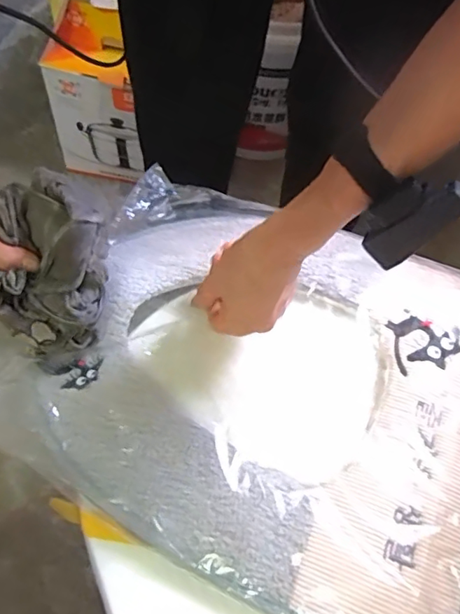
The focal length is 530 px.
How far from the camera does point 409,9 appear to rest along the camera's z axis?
500mm

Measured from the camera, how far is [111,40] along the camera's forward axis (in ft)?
3.40

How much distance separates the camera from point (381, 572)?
38.3 cm

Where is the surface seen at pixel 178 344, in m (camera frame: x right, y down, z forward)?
(-0.048, 0.034, 0.477)

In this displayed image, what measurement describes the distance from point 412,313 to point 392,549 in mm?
214

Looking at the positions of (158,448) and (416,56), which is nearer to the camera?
(416,56)

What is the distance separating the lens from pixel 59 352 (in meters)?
0.47

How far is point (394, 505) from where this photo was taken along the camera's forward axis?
41.1 cm

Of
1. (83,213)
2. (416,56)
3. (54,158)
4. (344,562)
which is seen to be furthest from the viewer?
(54,158)

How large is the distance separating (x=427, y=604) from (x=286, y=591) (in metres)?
0.10

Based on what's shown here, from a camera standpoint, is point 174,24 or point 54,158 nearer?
point 174,24

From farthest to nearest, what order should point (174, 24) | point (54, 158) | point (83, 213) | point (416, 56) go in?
point (54, 158) > point (174, 24) > point (83, 213) > point (416, 56)

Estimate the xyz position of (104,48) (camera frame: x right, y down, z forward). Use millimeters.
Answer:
(-254, -521, 1039)

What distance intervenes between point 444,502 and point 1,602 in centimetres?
70.6

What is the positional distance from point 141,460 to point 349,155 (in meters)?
0.44

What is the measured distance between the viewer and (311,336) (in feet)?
1.65

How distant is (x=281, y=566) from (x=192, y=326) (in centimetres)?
21.1

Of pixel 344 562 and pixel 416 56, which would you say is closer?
pixel 416 56

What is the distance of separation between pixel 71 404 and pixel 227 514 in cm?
15.8

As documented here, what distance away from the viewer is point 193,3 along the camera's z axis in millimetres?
513

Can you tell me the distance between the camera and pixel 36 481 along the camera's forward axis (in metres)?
0.87

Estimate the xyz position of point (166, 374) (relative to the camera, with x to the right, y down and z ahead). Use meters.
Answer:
(-0.055, 0.058, 0.456)

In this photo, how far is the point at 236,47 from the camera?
568 millimetres
